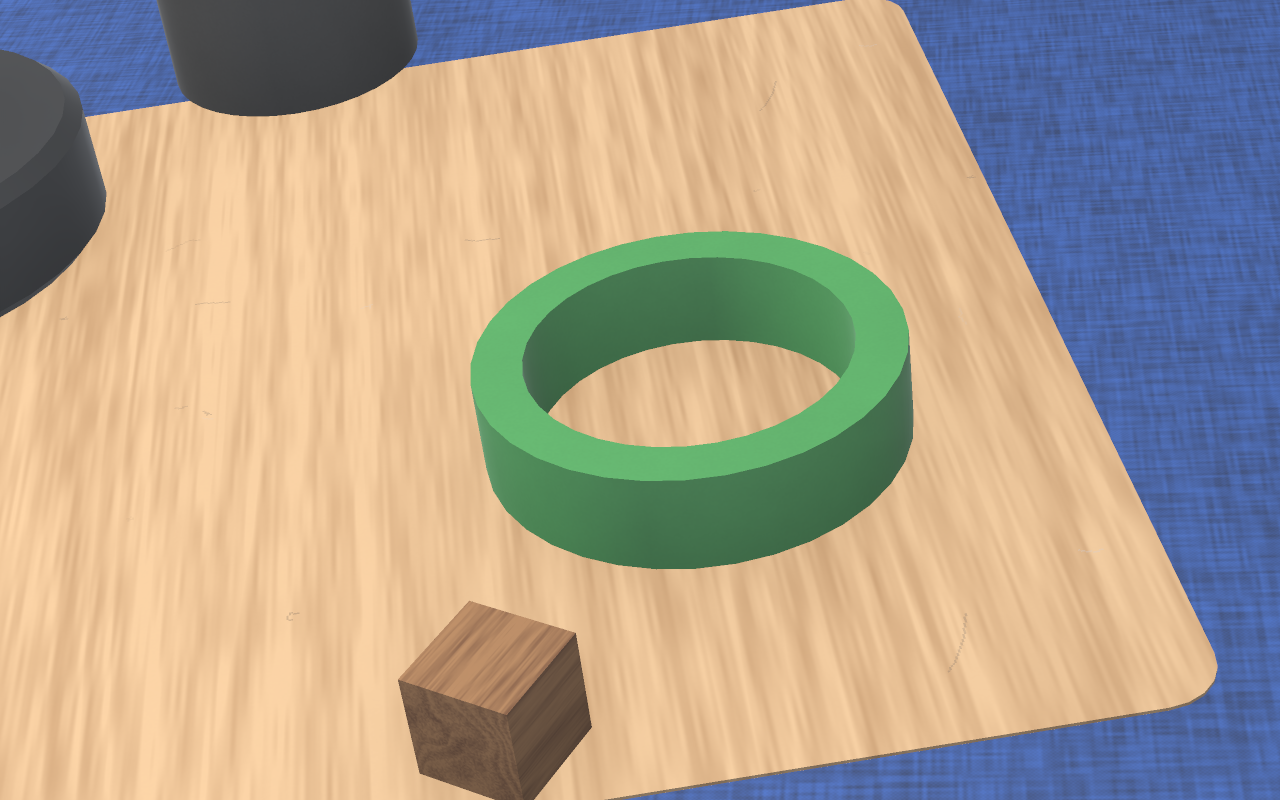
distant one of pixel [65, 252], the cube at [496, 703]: Pixel [65, 252].
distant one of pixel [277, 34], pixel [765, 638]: Pixel [277, 34].
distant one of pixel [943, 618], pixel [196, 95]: Pixel [196, 95].
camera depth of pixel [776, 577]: 49.2cm.
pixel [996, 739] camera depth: 44.6cm.
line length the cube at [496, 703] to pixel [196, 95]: 32.7cm.
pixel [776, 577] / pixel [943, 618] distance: 3.8cm.
